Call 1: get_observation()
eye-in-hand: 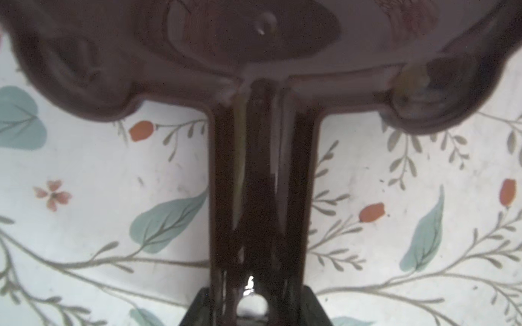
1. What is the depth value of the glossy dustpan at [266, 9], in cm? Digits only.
7.3
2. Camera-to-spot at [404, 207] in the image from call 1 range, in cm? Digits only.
9.5
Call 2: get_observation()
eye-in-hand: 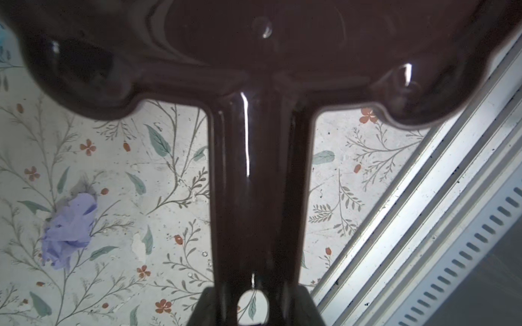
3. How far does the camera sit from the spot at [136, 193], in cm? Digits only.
24.8
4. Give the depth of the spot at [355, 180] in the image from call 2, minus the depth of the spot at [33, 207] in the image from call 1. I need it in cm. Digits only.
16.6
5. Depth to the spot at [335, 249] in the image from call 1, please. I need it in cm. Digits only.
9.7
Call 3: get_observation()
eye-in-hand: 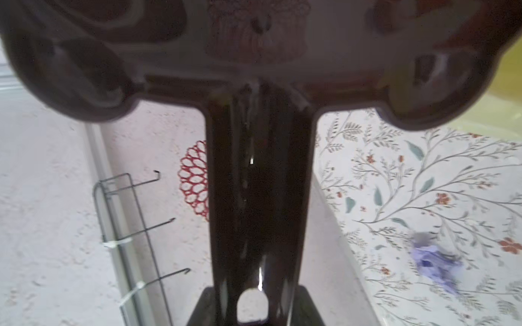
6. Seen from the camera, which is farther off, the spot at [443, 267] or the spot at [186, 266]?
spot at [186, 266]
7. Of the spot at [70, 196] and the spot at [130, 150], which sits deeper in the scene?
spot at [130, 150]
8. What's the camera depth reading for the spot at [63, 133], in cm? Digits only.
40.9
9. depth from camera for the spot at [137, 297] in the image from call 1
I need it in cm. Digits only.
9.7
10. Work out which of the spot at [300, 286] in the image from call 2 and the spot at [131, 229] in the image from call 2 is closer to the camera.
spot at [300, 286] in the image from call 2
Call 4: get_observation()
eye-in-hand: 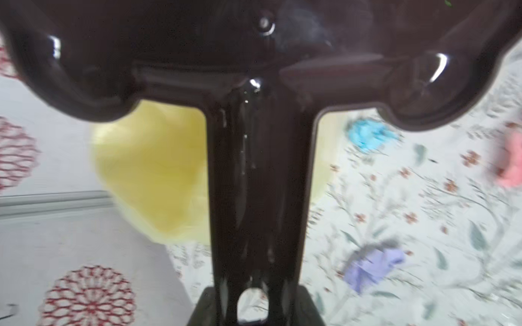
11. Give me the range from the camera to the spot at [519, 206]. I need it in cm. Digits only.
27.9
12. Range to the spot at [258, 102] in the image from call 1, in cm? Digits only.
7.6
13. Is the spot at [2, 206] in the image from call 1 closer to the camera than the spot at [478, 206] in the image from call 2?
yes
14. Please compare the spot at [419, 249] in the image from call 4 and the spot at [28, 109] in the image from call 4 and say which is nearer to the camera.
spot at [419, 249] in the image from call 4
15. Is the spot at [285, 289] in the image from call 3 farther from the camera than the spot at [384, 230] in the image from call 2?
no
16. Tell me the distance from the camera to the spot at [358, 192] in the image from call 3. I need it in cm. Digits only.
44.9
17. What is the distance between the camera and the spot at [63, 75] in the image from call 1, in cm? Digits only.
7.4
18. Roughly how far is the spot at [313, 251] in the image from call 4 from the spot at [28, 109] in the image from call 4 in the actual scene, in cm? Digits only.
53.8
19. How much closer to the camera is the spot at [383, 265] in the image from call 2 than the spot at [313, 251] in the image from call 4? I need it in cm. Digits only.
12.9
